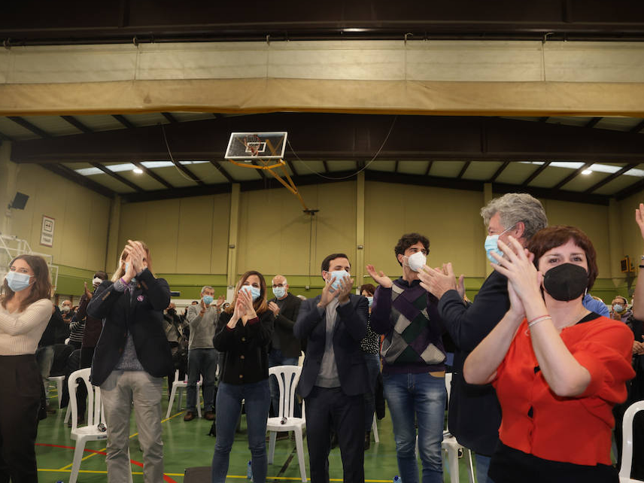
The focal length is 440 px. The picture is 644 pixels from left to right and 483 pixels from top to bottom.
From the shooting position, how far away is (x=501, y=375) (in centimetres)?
112

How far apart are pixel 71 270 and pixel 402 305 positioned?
14919mm

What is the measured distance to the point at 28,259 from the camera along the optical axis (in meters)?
2.95

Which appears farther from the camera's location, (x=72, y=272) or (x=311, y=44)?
(x=72, y=272)

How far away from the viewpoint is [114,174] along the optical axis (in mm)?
15148

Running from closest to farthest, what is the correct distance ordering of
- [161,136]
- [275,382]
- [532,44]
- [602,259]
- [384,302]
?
1. [384,302]
2. [275,382]
3. [532,44]
4. [161,136]
5. [602,259]

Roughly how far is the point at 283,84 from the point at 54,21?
12.7ft

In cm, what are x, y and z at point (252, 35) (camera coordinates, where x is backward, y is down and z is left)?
(-765, -337, 110)

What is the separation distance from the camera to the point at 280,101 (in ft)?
24.0

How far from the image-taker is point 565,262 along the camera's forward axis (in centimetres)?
109

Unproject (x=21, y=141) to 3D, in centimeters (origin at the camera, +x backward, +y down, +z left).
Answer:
(-1281, -260, 796)

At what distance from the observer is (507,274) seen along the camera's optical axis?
3.27 feet

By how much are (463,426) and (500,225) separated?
765 millimetres

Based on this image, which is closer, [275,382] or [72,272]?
[275,382]

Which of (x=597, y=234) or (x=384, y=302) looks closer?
(x=384, y=302)

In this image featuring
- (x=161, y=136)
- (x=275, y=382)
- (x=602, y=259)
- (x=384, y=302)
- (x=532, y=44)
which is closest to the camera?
(x=384, y=302)

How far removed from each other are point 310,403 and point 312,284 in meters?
12.8

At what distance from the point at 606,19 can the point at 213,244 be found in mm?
13330

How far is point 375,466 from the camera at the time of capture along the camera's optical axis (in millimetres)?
4138

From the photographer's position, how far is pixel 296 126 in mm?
11208

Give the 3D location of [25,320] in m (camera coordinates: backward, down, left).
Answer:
(-2.75, 0.49, 1.74)

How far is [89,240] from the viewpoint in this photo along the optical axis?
15818 mm

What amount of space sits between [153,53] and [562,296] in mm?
8211
